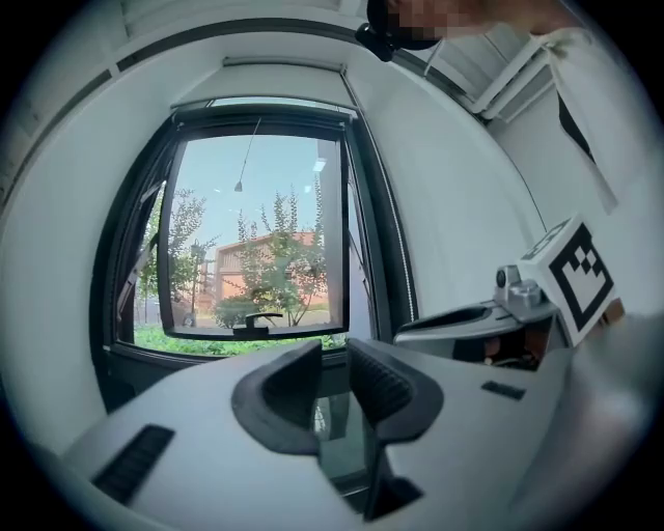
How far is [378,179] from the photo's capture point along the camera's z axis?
0.391 metres

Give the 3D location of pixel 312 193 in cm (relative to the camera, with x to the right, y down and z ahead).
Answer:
(-7.3, -26.2, 54.8)

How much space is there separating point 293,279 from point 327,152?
0.532 meters

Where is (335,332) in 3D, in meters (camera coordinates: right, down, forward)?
(0.011, 0.246, 0.532)

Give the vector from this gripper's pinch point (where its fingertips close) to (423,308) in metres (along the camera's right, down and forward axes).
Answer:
(0.185, 0.042, 0.186)

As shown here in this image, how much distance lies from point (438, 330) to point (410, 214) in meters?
0.294

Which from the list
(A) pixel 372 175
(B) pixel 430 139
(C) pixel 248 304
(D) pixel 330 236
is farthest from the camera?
(D) pixel 330 236

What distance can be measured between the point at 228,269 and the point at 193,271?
129 mm

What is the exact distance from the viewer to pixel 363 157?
0.442 meters

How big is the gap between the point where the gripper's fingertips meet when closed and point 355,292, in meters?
0.415

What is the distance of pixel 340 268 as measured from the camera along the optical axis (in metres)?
0.559

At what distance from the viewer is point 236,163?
1.549 feet

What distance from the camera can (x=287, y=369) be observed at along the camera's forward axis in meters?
0.069

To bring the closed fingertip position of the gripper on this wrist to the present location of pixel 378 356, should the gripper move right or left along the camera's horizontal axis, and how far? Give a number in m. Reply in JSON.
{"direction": "right", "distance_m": 0.019}

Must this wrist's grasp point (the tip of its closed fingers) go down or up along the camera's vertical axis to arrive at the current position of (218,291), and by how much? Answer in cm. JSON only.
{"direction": "down", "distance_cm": 3.9}

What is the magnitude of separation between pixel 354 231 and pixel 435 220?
289mm

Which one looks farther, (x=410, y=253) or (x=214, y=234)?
(x=214, y=234)

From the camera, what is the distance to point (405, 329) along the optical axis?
145mm

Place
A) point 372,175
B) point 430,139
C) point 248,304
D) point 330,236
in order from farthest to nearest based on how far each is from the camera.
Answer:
point 330,236 → point 248,304 → point 372,175 → point 430,139

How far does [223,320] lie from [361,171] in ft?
2.129

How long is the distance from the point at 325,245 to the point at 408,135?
416 mm

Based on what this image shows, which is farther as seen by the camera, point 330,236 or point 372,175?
point 330,236

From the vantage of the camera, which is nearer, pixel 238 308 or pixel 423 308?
pixel 423 308

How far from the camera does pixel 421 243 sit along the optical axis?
0.304 metres

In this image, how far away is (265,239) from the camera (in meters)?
0.496

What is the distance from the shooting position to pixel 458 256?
0.222 metres

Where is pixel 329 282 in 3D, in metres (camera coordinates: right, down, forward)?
(-0.011, 0.067, 0.548)
